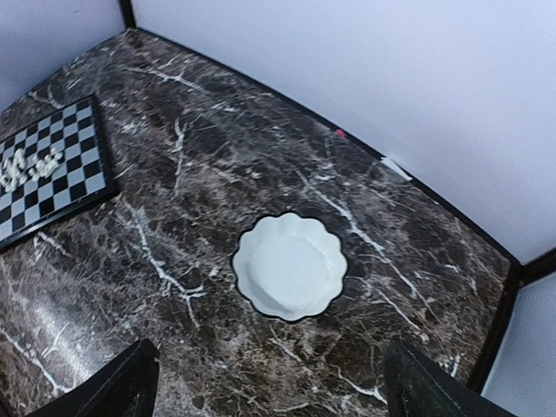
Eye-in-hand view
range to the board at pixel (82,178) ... 42 cm.
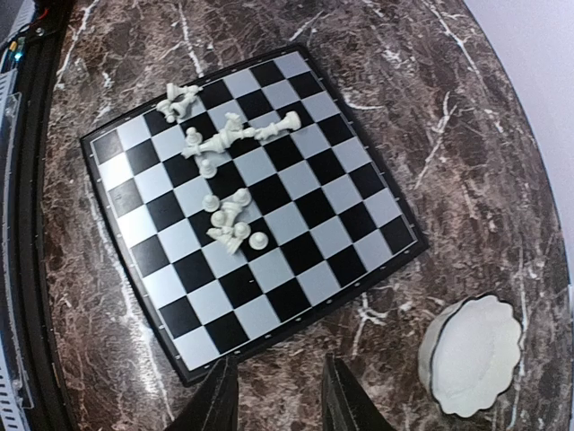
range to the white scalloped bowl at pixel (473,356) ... 28 cm.
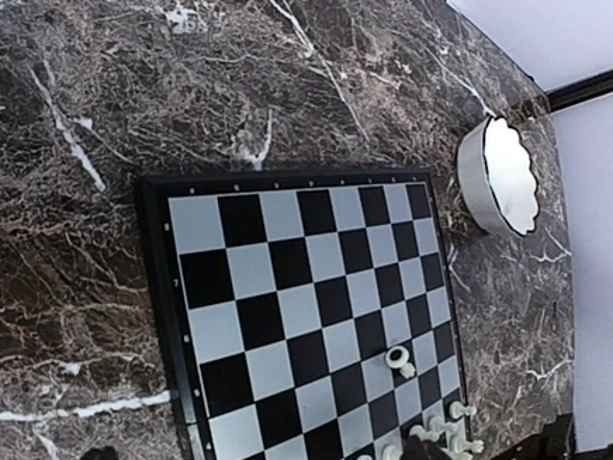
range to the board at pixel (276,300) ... 30 cm.
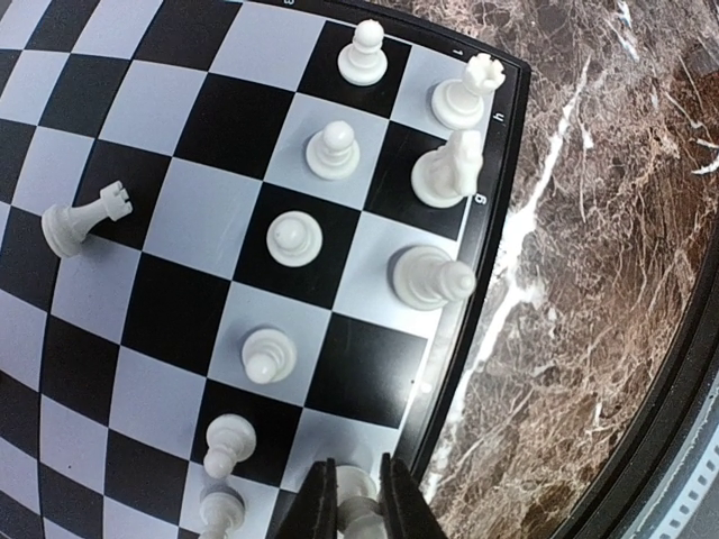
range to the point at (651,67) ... 15 cm.
